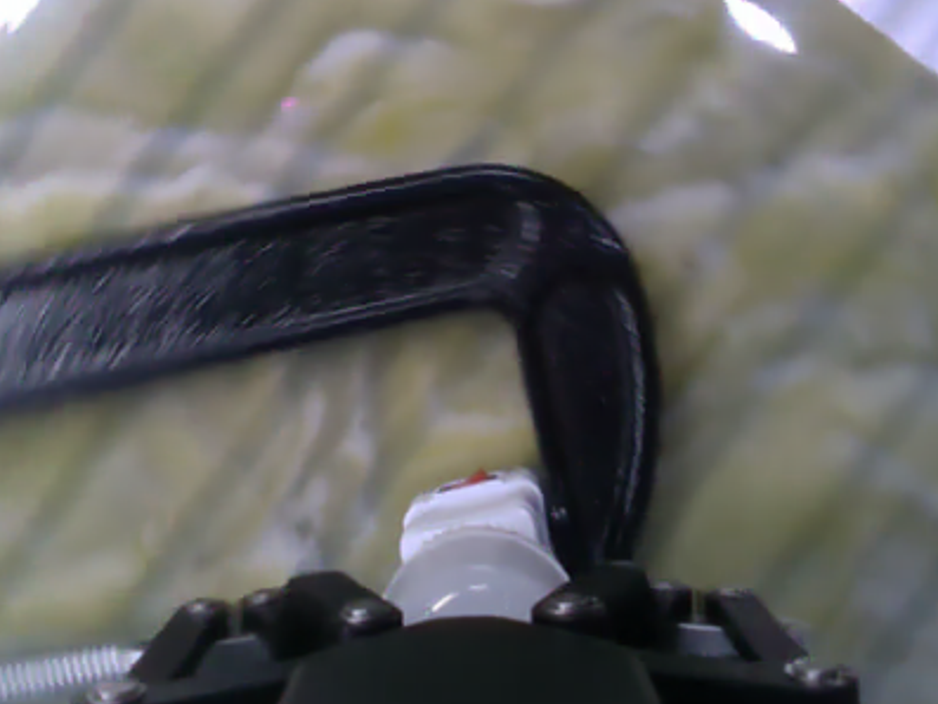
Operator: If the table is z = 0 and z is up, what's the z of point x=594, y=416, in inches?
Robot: 0.6 inches
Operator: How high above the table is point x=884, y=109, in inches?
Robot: 0.0 inches
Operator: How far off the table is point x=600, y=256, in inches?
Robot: 0.6 inches
